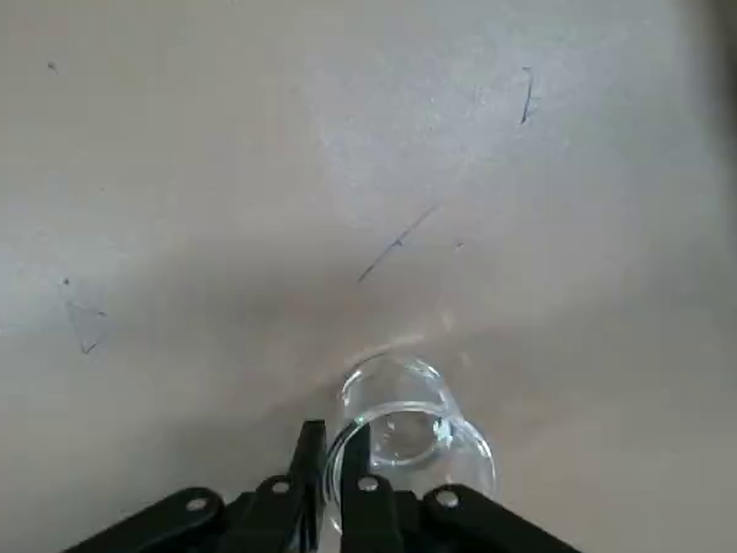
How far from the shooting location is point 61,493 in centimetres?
20.1

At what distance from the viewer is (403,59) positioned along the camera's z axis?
178 millimetres

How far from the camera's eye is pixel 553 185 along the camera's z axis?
0.184 metres

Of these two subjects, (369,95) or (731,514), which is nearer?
(369,95)

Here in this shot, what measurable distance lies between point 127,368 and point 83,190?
0.073 metres

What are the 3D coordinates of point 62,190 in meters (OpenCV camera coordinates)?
(-0.119, -0.033, 0.184)

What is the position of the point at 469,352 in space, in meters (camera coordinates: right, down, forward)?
(0.041, 0.031, 0.193)

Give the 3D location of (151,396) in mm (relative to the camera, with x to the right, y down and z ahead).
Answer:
(-89, 50, 195)

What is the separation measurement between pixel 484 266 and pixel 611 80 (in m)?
0.084

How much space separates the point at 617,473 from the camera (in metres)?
0.200

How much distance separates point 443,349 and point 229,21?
0.150 meters

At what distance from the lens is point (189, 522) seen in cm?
9.7

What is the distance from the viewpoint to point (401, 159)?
183mm

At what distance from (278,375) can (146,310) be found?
59 millimetres

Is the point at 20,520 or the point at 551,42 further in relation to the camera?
the point at 20,520

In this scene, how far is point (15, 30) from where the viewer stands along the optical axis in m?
0.176

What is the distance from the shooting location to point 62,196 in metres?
0.184

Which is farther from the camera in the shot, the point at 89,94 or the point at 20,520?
the point at 20,520

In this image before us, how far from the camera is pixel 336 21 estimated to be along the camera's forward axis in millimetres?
176

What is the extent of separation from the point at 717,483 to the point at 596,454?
0.174 feet

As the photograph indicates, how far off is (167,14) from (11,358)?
150mm
